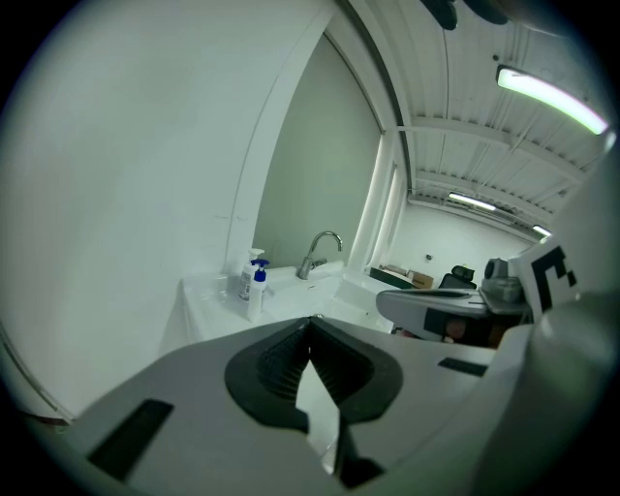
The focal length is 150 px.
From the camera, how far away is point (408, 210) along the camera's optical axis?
12.695 ft

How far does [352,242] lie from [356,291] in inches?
39.93

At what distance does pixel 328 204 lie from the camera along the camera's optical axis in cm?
114.2

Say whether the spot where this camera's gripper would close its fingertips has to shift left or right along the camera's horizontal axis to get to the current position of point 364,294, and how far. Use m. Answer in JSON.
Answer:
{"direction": "right", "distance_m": 0.307}

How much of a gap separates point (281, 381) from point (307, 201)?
3.139 feet

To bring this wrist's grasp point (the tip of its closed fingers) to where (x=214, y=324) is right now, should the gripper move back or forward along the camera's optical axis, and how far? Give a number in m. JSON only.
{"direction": "forward", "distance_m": 0.184}

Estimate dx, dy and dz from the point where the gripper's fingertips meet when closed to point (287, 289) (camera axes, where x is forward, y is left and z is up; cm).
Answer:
(45.5, 10.0, -11.5)

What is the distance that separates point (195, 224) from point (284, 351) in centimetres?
43.1

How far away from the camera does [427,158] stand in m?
2.13

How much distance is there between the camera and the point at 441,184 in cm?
251.3

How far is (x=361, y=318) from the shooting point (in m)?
0.69

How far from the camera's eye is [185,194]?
11.96 inches

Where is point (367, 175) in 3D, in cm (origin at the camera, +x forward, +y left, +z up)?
(156.8, -67.7, 84.3)

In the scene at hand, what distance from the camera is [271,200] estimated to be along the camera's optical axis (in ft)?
2.41

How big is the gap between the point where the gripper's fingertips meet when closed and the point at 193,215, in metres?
0.42

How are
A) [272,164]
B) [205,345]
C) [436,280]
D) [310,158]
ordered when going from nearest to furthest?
[205,345], [272,164], [310,158], [436,280]

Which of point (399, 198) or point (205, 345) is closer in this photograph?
point (205, 345)

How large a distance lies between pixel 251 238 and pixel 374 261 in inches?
101.08

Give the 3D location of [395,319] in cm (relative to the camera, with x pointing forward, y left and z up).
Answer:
(11.5, -7.8, -6.6)

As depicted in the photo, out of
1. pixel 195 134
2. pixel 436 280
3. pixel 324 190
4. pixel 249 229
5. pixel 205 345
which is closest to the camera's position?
pixel 205 345

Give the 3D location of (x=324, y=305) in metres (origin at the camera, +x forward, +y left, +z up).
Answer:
(0.755, -0.074, -0.317)

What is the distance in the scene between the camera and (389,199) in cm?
245.6

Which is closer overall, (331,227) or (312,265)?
(312,265)

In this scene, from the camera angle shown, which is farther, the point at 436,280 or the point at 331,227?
the point at 436,280

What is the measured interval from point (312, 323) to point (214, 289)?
43.7 centimetres

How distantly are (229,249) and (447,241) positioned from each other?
16.918 ft

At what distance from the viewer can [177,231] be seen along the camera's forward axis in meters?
0.31
